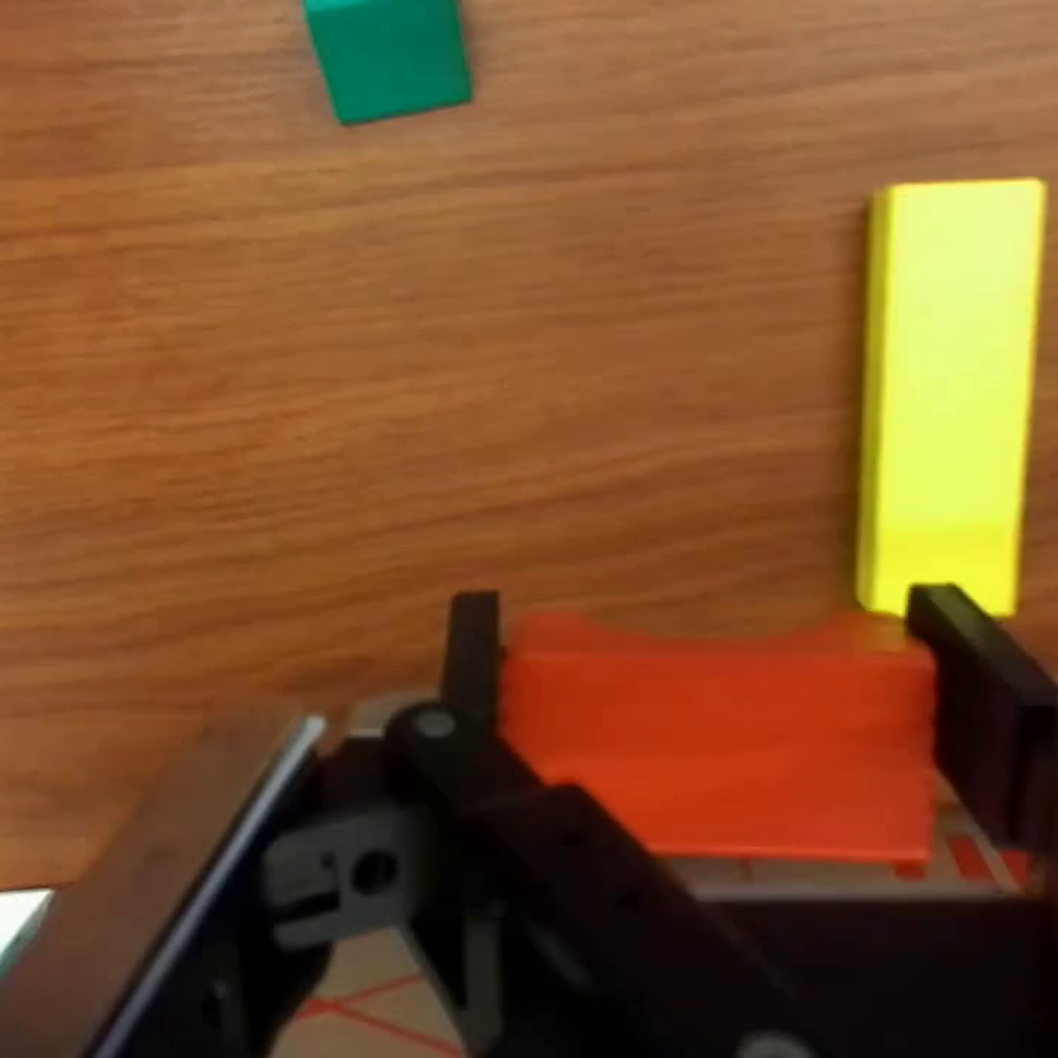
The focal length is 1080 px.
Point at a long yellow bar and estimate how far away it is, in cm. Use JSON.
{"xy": [951, 388], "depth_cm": 22.2}
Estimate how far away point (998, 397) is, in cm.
22.1
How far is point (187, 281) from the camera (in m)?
0.243
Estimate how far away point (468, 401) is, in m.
0.247
